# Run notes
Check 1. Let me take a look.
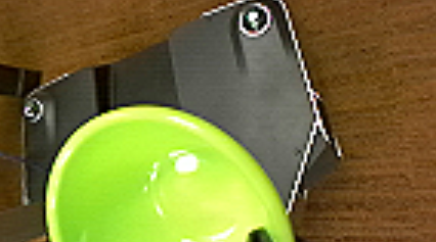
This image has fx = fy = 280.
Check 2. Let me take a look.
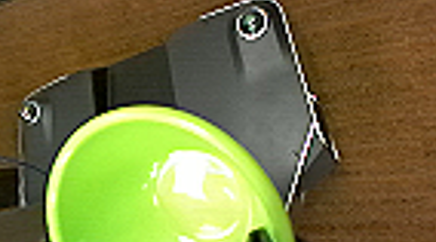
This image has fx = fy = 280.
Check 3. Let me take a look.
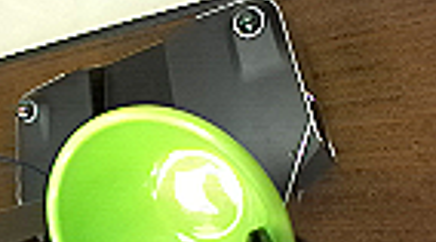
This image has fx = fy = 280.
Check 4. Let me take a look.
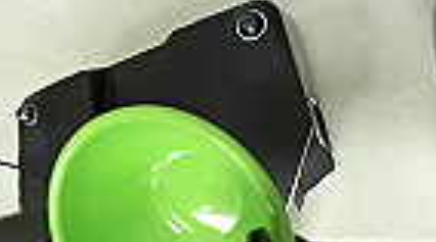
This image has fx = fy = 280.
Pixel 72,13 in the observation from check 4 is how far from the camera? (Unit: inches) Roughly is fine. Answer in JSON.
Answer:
{"result_in": 39}
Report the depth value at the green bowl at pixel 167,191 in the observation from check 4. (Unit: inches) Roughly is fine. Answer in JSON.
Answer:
{"result_in": 7}
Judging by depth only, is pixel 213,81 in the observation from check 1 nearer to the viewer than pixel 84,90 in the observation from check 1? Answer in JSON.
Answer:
{"result": true}
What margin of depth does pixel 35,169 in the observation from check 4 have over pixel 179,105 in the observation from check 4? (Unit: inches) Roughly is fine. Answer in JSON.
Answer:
{"result_in": 5}
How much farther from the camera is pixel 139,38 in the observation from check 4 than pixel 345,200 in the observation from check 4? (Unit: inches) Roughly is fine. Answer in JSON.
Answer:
{"result_in": 9}
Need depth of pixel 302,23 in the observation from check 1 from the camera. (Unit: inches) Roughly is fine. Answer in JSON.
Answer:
{"result_in": 27}
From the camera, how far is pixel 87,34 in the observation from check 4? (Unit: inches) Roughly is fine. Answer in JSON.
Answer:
{"result_in": 38}
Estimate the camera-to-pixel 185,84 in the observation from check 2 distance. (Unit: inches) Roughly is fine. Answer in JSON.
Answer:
{"result_in": 20}
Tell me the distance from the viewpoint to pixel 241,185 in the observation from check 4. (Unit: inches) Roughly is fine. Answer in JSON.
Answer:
{"result_in": 7}
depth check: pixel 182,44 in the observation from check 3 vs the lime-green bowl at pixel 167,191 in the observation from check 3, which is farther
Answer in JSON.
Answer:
{"result": "pixel 182,44 in the observation from check 3"}
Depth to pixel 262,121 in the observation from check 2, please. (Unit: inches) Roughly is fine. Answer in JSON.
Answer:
{"result_in": 18}
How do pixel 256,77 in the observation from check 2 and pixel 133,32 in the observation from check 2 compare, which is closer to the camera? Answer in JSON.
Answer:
{"result": "pixel 256,77 in the observation from check 2"}
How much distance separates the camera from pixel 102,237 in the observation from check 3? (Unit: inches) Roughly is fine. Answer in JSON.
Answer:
{"result_in": 6}
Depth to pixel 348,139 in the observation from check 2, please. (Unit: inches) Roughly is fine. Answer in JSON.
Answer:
{"result_in": 25}
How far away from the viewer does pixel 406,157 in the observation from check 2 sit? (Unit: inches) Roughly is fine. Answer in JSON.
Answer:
{"result_in": 24}
